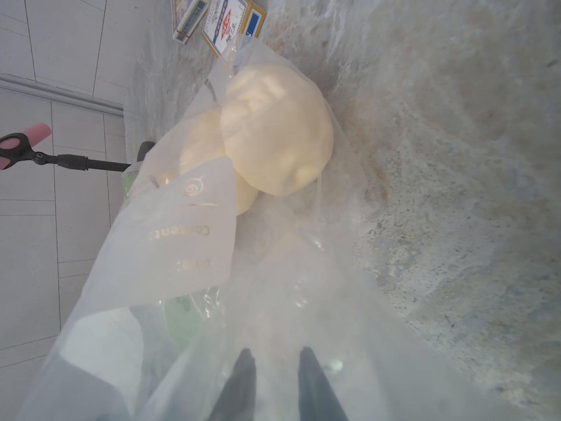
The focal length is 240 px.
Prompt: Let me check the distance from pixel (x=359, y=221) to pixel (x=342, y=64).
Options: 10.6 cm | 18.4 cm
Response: 10.6 cm

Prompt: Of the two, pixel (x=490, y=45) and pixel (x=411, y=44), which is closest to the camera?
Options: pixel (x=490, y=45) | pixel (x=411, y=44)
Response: pixel (x=490, y=45)

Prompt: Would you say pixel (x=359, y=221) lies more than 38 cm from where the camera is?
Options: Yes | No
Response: No

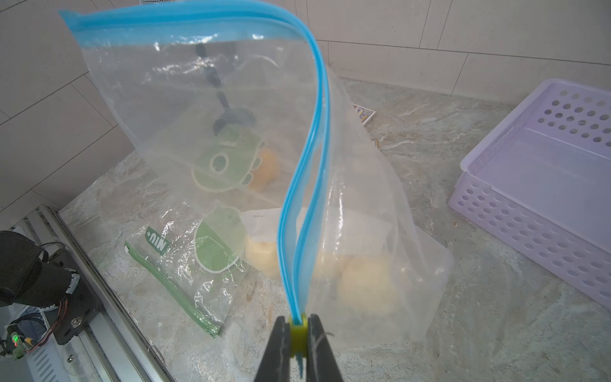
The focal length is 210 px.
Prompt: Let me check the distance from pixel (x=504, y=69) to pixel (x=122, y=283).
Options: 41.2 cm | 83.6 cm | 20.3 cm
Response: 83.6 cm

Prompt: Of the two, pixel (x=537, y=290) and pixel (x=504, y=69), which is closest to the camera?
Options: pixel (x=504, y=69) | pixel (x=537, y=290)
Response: pixel (x=537, y=290)

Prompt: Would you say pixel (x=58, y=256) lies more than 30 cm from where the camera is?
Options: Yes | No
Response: Yes

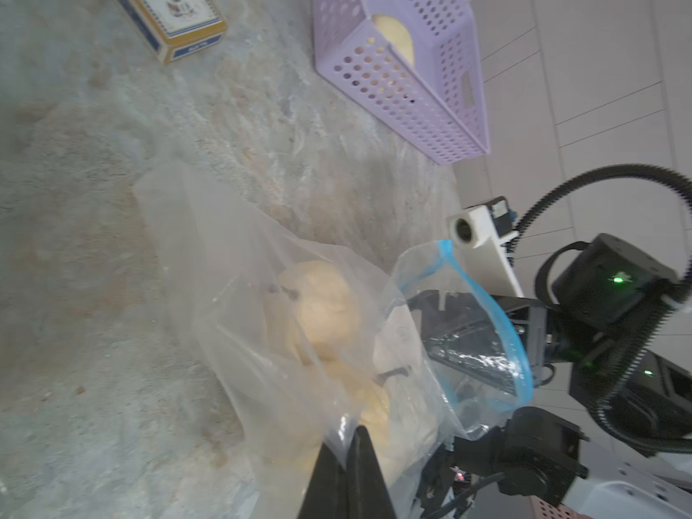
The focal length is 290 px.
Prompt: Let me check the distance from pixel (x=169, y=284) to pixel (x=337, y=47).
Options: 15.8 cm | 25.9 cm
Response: 25.9 cm

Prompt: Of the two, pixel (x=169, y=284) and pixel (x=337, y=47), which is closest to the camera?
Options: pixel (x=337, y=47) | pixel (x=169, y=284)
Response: pixel (x=169, y=284)

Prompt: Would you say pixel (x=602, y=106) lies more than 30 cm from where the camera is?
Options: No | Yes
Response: Yes

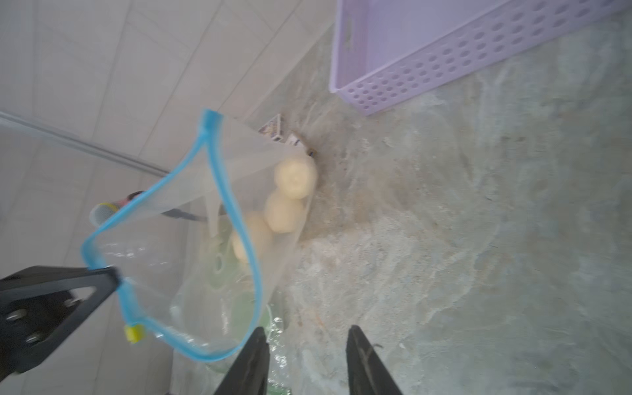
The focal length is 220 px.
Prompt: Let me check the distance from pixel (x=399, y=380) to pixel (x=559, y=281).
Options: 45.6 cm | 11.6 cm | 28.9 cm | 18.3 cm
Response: 18.3 cm

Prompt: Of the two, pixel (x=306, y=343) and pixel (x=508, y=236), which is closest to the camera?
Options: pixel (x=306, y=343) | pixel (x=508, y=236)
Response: pixel (x=508, y=236)

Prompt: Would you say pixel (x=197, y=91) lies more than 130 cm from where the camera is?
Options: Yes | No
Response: No

